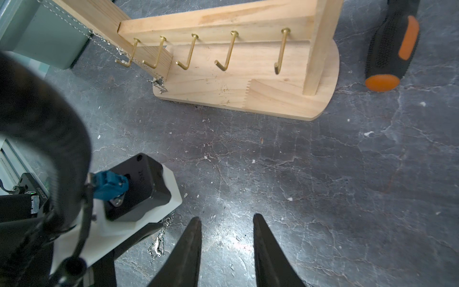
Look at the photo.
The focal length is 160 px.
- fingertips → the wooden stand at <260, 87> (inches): 6
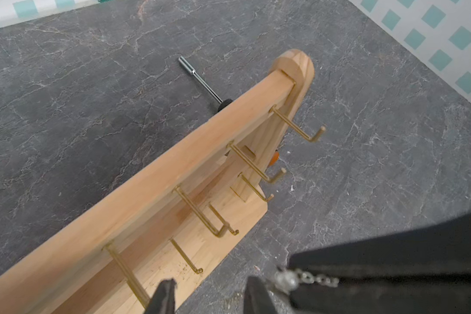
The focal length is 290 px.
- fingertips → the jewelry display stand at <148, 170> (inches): 3
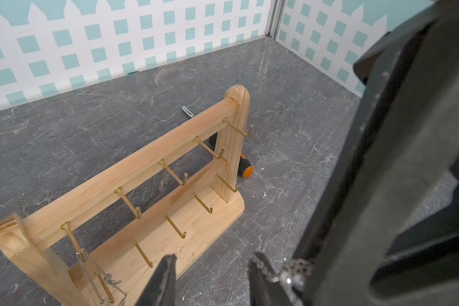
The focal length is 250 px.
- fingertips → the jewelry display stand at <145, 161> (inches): 5
